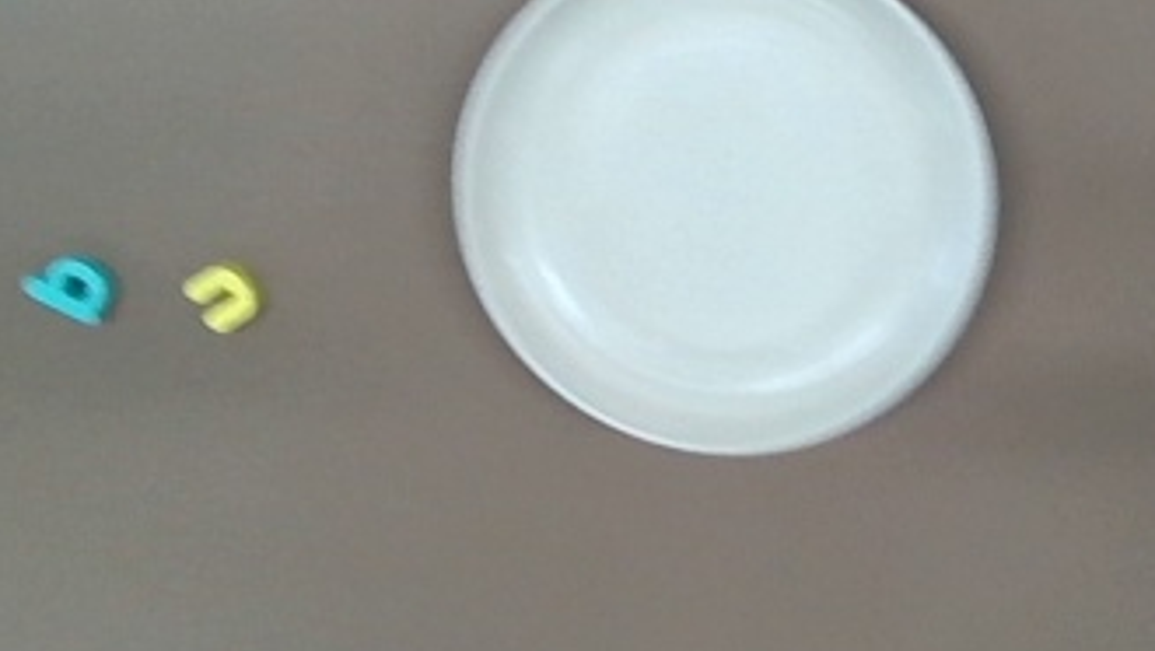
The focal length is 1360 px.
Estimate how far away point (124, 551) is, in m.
0.59
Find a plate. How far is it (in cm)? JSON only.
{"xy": [726, 159], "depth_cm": 52.1}
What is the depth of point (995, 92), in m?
0.51
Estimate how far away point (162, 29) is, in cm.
53.1
